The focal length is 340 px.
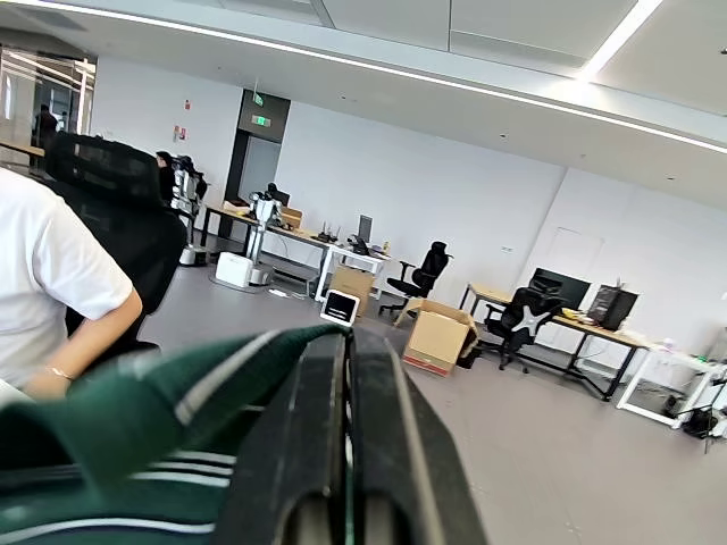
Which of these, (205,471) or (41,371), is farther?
(41,371)

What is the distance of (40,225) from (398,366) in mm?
905

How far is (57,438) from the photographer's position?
4.28 inches

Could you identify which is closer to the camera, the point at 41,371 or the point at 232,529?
the point at 232,529

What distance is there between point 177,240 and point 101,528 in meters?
1.164

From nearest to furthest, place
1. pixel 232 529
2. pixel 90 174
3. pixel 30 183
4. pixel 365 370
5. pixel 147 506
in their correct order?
pixel 232 529 → pixel 365 370 → pixel 147 506 → pixel 30 183 → pixel 90 174

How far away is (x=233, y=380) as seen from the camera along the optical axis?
102mm

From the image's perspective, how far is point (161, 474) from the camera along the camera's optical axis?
0.101m

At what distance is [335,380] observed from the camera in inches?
2.79

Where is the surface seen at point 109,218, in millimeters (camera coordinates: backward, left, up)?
(-1045, 754, 246)

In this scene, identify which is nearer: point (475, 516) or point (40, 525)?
point (475, 516)

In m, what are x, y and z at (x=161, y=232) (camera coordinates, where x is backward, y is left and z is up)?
(-1.075, 0.614, 0.210)

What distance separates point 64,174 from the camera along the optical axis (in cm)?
106.4

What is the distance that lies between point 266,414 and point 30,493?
0.102m

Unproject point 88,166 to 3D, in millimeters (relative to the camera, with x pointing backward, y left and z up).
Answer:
(-1042, 821, 404)

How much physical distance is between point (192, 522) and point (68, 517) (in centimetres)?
4.1

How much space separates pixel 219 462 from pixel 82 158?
52.36 inches

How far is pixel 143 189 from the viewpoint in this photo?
1029 mm

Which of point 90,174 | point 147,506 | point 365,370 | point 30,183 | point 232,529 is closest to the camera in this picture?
point 232,529

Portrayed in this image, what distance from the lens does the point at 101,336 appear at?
779 mm

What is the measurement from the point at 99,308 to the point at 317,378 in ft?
2.948

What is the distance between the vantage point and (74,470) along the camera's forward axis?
0.345ft

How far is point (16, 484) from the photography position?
0.356 ft
